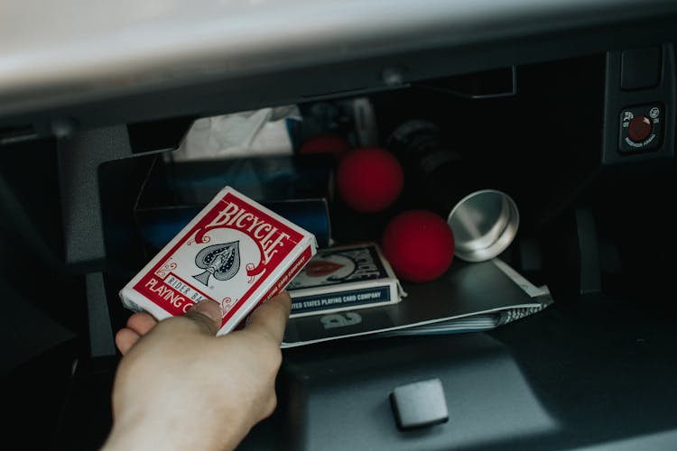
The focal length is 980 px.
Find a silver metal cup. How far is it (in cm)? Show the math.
Pixel: (483, 225)
Edge pixels: (459, 257), (505, 194)
Span in the image = √((505 - 459)² + (257 - 194)²) = 78 px
True span ≈ 5.2 cm
Depth = focal length × true span / span in the image = 980 × 5.2 / 78 = 65.3 cm
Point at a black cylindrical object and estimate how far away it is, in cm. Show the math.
Pixel: (457, 191)
Edge pixels: (401, 124), (505, 247)
Span in the image = √((505 - 401)² + (247 - 124)²) = 161 px
True span ≈ 10.6 cm
Depth = focal length × true span / span in the image = 980 × 10.6 / 161 = 64.5 cm
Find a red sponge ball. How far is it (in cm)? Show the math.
Pixel: (418, 245)
Edge pixels: (397, 215), (439, 276)
Span in the image = √((439 - 397)² + (276 - 215)²) = 74 px
True span ≈ 4.6 cm
Depth = focal length × true span / span in the image = 980 × 4.6 / 74 = 60.9 cm
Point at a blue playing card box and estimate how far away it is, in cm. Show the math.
Pixel: (344, 280)
Edge pixels: (289, 292), (393, 271)
Span in the image = √((393 - 289)² + (292 - 271)²) = 106 px
True span ≈ 6.4 cm
Depth = focal length × true span / span in the image = 980 × 6.4 / 106 = 59.2 cm
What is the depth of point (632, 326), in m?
0.569
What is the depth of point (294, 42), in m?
0.445
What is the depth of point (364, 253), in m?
0.637
